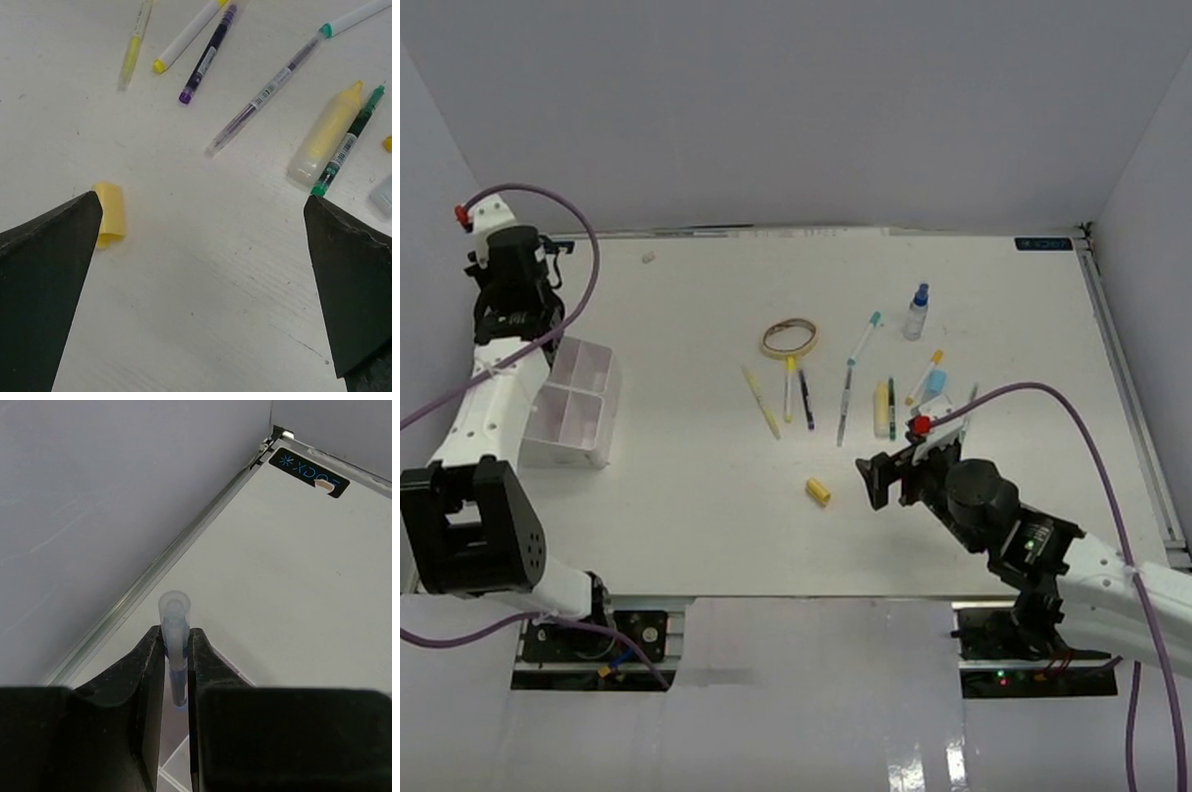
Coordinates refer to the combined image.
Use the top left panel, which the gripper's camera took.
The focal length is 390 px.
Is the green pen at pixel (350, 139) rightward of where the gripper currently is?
Yes
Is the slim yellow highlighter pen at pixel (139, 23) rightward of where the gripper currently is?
No
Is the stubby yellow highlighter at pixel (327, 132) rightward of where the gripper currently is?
Yes
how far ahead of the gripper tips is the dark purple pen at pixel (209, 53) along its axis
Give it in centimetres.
20.3
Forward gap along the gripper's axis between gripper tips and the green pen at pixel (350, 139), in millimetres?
120
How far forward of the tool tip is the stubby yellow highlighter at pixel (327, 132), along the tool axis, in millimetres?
122
